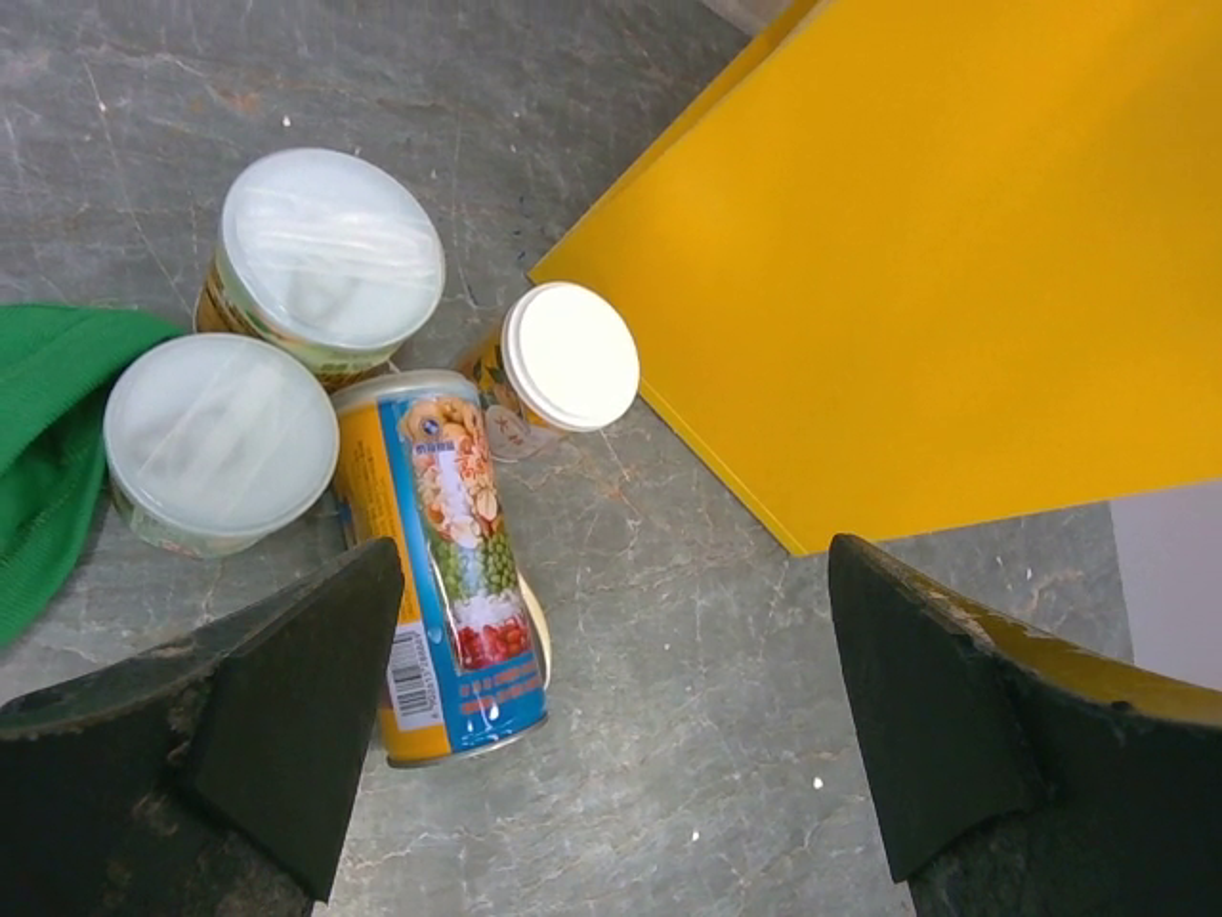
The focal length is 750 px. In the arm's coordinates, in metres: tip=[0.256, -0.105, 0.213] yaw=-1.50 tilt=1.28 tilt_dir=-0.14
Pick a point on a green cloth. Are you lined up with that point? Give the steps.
Green cloth: at (62, 352)
Where the gripper would land if lowered straight down: (331, 638)
Gap right in the image ≈ -0.107 m
Gap up in the image ≈ 0.080 m
Image right, in the arm's axes = (cos(yaw), sin(yaw)) = (cos(-1.50), sin(-1.50)) = (0.071, -0.997)
Image up, in the arm's axes = (-sin(yaw), cos(yaw)) = (0.997, 0.071)
Move = gap right · image right + gap up · image up = -0.107 · (0.071, -0.997) + 0.080 · (0.997, 0.071) = (0.072, 0.112) m
Target = tip + move = (0.256, -0.105) + (0.072, 0.112) = (0.328, 0.007) m
Length of the move = √(0.072² + 0.112²) = 0.133 m
Lined up (within 0.02 m)? 0.133 ≥ 0.02, so no
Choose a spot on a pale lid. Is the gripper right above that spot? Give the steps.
Pale lid: at (218, 428)
Where the gripper would land if lowered straight down: (331, 638)
Gap right in the image ≈ -0.061 m
Gap up in the image ≈ 0.056 m
Image right, in the arm's axes = (cos(yaw), sin(yaw)) = (cos(-1.50), sin(-1.50)) = (0.071, -0.997)
Image up, in the arm's axes = (-sin(yaw), cos(yaw)) = (0.997, 0.071)
Move = gap right · image right + gap up · image up = -0.061 · (0.071, -0.997) + 0.056 · (0.997, 0.071) = (0.052, 0.065) m
Target = tip + move = (0.256, -0.105) + (0.052, 0.065) = (0.308, -0.040) m
Length of the move = √(0.052² + 0.065²) = 0.083 m
Lined up (within 0.02 m)? 0.083 ≥ 0.02, so no
